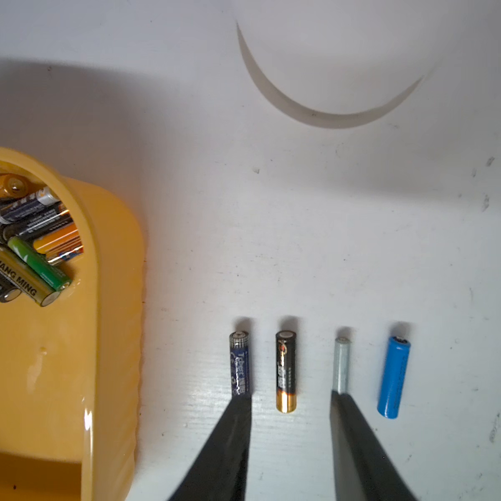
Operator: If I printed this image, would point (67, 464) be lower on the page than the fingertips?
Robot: yes
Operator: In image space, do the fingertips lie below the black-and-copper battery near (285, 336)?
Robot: yes
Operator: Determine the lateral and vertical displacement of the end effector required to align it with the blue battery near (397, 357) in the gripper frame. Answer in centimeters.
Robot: right by 7.1 centimeters / down by 5.3 centimeters
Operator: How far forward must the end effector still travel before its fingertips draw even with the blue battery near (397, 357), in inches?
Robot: 2.9 inches
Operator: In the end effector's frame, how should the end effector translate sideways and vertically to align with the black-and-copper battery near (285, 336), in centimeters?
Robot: left by 0.2 centimeters / down by 4.3 centimeters
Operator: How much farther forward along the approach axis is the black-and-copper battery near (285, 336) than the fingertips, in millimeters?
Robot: 79 millimeters
